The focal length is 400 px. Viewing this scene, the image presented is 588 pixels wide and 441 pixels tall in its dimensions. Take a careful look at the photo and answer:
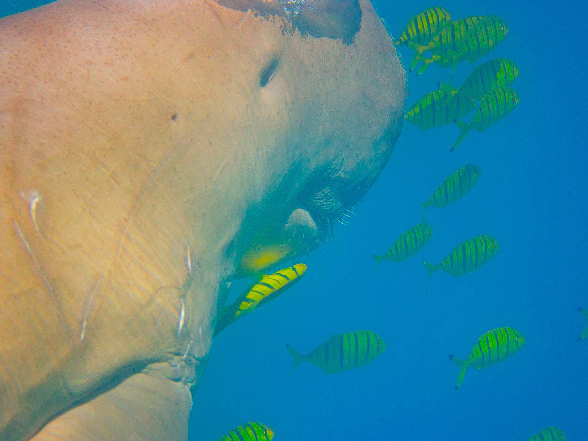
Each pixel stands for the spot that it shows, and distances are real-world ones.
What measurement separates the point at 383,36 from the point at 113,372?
304cm

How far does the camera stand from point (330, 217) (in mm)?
3550

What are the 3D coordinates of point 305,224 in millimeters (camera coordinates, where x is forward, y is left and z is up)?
(2987, -81, -30)

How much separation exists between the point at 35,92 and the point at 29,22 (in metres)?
0.41

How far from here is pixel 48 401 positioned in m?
1.16

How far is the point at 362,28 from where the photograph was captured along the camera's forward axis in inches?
116

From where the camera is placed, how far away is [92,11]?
5.30 feet

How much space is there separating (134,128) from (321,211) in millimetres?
2048

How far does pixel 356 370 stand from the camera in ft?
111

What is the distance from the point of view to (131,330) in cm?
136

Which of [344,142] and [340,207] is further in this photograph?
[340,207]

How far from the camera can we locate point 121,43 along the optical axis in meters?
1.55

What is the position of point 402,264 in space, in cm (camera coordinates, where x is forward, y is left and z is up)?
(3885, -1035, -428)

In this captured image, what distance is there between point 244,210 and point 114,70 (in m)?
0.80

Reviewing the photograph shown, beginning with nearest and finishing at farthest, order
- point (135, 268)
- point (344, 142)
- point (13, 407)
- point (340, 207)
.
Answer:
1. point (13, 407)
2. point (135, 268)
3. point (344, 142)
4. point (340, 207)

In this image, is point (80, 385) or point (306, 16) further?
point (306, 16)

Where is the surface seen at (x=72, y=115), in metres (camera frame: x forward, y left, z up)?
(1.32, 0.74, 0.35)

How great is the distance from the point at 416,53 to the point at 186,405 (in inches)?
154

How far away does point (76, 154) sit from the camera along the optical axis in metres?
1.28

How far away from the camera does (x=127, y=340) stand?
1350mm

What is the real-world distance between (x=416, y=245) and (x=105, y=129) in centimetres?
481

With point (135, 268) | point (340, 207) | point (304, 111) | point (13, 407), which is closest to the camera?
point (13, 407)

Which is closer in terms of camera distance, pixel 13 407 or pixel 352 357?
pixel 13 407
